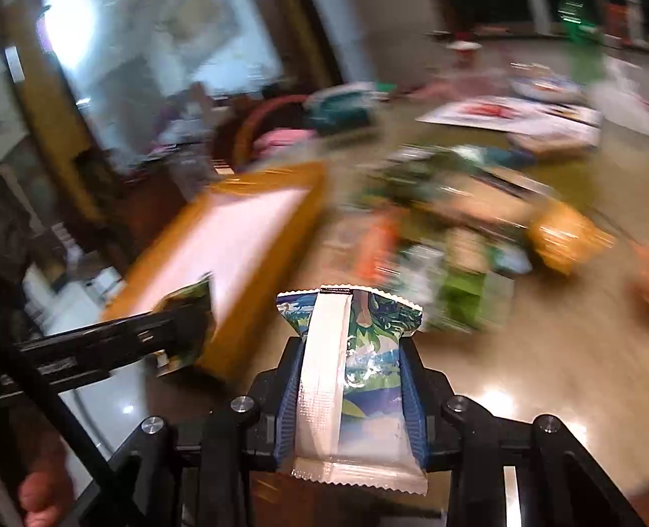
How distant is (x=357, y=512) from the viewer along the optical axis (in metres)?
0.148

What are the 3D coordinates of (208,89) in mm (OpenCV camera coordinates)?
(-599, -865, 1293)

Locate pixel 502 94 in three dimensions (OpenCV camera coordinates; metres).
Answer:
(0.378, -0.369, 0.513)

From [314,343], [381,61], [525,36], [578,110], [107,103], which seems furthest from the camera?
[381,61]

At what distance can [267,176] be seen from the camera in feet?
1.502

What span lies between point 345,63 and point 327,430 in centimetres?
211.4

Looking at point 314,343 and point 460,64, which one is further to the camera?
point 460,64

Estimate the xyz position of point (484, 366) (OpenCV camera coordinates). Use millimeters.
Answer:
(113, 74, 190)

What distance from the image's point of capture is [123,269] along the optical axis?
4.002 ft

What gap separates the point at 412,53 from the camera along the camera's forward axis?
1.462 meters

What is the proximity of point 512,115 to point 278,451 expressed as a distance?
1.888 feet

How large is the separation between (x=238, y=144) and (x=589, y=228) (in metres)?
1.439

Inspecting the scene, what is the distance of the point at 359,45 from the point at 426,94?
140.0cm

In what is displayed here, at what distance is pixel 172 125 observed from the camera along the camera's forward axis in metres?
1.221

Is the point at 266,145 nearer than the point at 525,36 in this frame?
Yes

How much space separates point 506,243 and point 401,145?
384 millimetres

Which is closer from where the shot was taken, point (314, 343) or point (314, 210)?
point (314, 343)

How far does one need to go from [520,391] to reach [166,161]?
4.780 ft

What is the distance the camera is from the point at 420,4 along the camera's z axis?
1183 mm

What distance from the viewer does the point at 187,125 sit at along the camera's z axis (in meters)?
1.253

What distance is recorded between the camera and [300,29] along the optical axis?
1422 mm

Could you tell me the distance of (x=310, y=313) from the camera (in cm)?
12.6

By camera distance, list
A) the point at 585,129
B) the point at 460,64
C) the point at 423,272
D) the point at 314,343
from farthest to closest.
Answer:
the point at 460,64 → the point at 585,129 → the point at 423,272 → the point at 314,343
